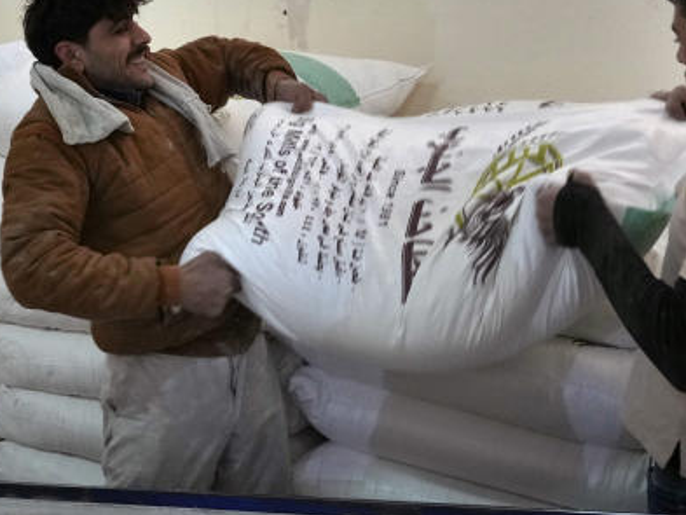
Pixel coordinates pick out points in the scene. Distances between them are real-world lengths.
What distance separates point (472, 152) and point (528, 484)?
0.53 m

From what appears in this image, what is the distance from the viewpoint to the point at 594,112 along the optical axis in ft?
7.48

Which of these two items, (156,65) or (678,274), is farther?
(156,65)

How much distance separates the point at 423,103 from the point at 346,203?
962 millimetres

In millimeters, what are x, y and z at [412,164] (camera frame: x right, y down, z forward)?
(106, -142, 2382)

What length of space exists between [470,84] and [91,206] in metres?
1.09

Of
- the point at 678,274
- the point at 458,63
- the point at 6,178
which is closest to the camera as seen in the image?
the point at 678,274

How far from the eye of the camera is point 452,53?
130 inches

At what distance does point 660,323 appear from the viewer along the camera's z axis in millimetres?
1929

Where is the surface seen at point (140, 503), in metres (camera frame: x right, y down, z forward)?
(-0.31, 0.37, 2.30)

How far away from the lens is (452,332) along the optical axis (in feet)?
7.32

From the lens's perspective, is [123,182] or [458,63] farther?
[458,63]

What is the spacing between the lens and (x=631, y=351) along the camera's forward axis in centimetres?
239

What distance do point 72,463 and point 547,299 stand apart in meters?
1.33

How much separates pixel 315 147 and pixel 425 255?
321 mm

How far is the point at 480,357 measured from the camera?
225 centimetres

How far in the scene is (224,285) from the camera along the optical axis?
239cm

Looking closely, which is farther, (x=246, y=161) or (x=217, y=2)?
(x=217, y=2)

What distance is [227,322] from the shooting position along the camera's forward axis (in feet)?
8.22

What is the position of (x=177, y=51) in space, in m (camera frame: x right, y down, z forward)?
(-0.30, -0.38, 2.77)

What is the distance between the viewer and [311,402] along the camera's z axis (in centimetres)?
259

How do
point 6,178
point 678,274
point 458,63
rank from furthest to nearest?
point 458,63, point 6,178, point 678,274

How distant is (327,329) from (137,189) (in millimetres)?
401
